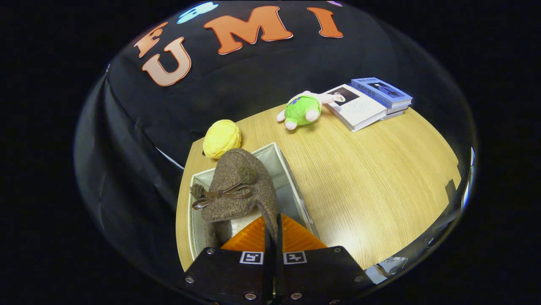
(1) Is it more than 1000 millimeters from the camera to the point at (255, 60)?
Solution: Nope
(2) If I'm looking through this camera, how far away is the point at (244, 99) (millimetres)?
Solution: 654
(3) Distance, the point at (252, 70) to the point at (306, 85) (millimetres)?
Solution: 296
(4) I'd like the distance from the camera to the point at (304, 191). Report lengths in millimetres.
Solution: 331
(5) Out of the point at (252, 70) and the point at (306, 85), which is closer in?
Solution: point at (252, 70)
